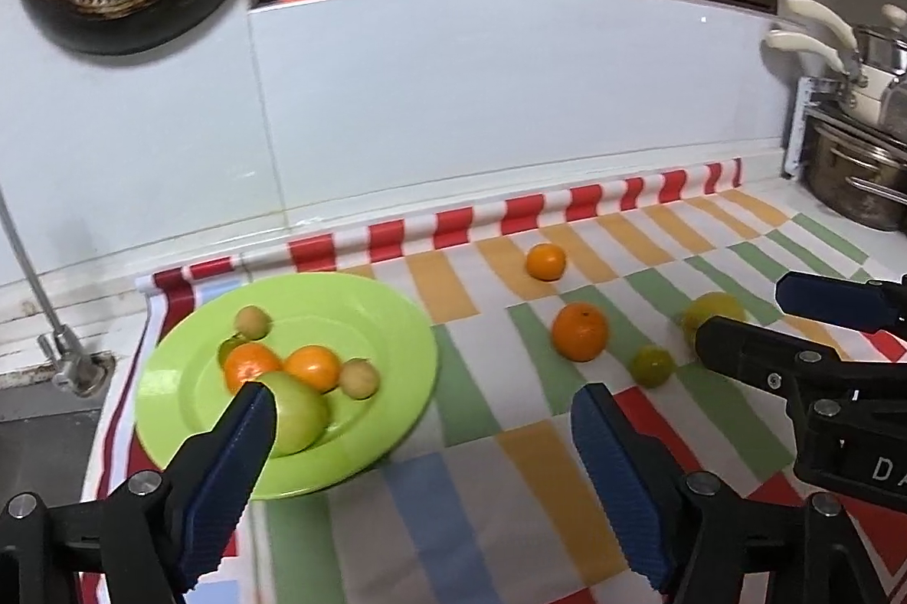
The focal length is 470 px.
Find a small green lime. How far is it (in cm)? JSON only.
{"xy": [652, 365], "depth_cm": 27.8}
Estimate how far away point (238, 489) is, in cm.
8.6
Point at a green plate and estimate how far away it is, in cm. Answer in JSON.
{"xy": [358, 317], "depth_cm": 36.3}
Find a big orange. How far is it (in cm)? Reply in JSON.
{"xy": [247, 361], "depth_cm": 28.5}
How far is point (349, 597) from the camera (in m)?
0.185
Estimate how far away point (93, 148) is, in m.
0.336
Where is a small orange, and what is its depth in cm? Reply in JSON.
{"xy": [580, 327], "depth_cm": 30.3}
